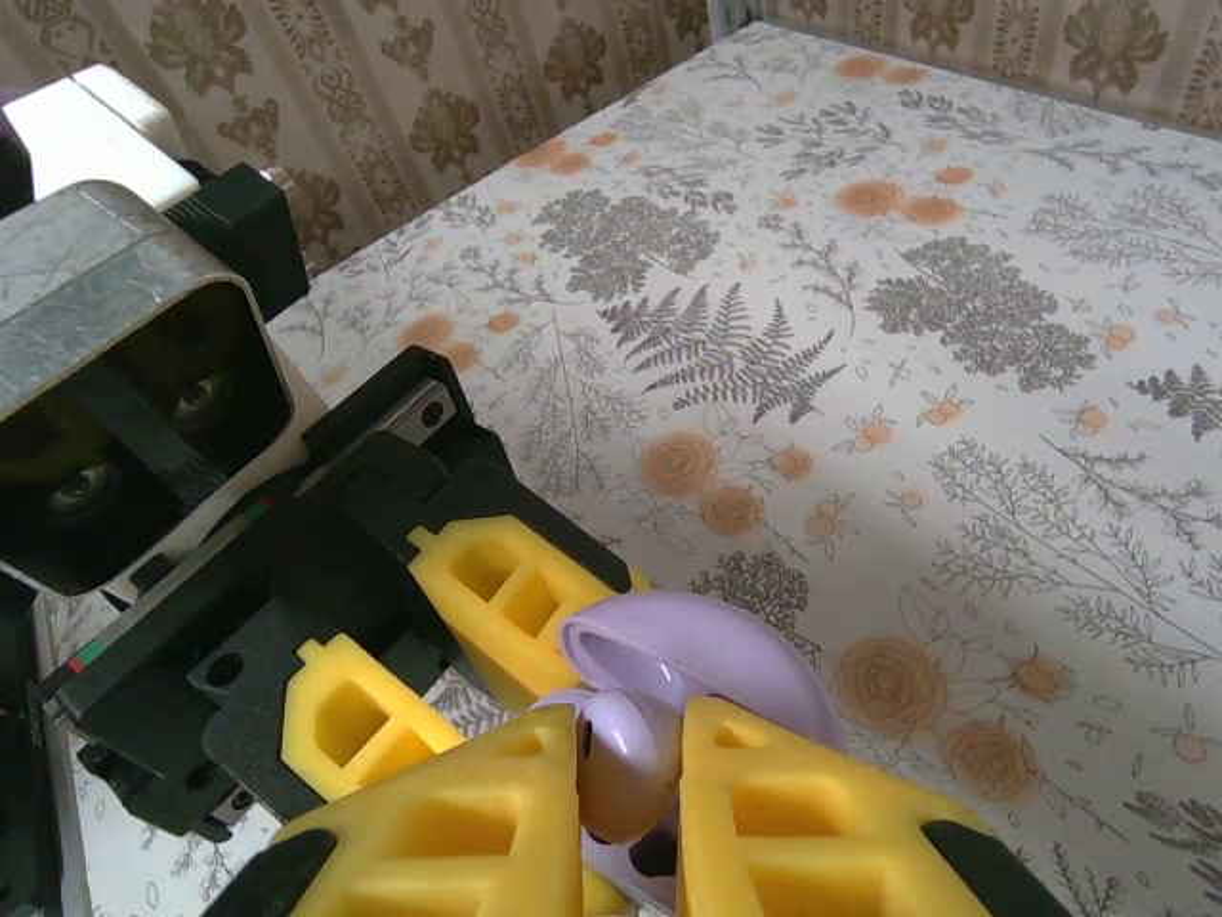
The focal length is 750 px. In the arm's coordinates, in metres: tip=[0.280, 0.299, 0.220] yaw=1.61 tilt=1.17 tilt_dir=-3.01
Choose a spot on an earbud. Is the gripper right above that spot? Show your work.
Earbud: pixel (631, 734)
Spot straight below the gripper: (626, 742)
Offset right in the picture ≈ 0.004 m
Offset up in the picture ≈ -0.004 m
Picture right, in the arm's axes = (cos(yaw), sin(yaw)) = (cos(1.61), sin(1.61)) = (-0.039, 0.999)
Picture up, in the arm's axes = (-sin(yaw), cos(yaw)) = (-0.999, -0.039)
Move = offset right × picture right + offset up × picture up = 0.004 × (-0.039, 0.999) + (-0.004) × (-0.999, -0.039) = (0.004, 0.004) m
New position = tip + move = (0.280, 0.299) + (0.004, 0.004) = (0.284, 0.303) m
Length of the move = √(0.004² + 0.004²) = 0.006 m
Lined up (within 0.02 m)? 0.006 < 0.02, so yes
